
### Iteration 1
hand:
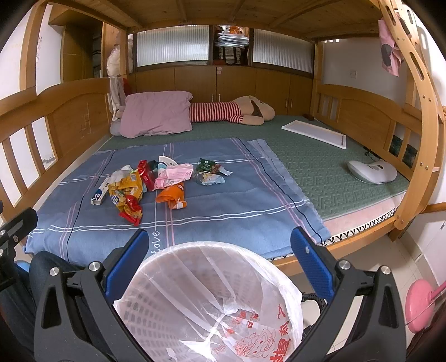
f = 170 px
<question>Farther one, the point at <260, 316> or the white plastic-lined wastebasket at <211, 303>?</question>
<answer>white plastic-lined wastebasket at <211, 303></answer>

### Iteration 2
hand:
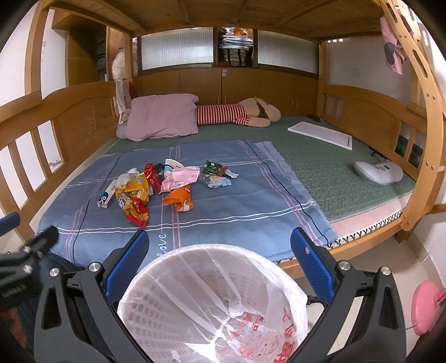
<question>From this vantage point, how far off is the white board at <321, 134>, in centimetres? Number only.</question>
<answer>108.2</answer>
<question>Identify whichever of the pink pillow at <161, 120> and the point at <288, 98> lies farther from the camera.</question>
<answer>point at <288, 98></answer>
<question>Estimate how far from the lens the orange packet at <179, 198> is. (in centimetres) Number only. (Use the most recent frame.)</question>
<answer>44.8</answer>
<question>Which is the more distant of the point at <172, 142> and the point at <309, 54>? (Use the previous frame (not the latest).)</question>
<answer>point at <309, 54></answer>
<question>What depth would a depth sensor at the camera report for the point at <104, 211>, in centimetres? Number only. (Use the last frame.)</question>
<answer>45.1</answer>
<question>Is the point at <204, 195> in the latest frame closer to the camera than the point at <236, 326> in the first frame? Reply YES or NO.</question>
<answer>NO</answer>
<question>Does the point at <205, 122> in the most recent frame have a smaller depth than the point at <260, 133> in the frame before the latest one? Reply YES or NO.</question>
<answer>NO</answer>
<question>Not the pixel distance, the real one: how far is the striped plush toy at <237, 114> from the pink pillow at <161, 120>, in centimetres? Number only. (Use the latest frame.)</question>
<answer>55.6</answer>
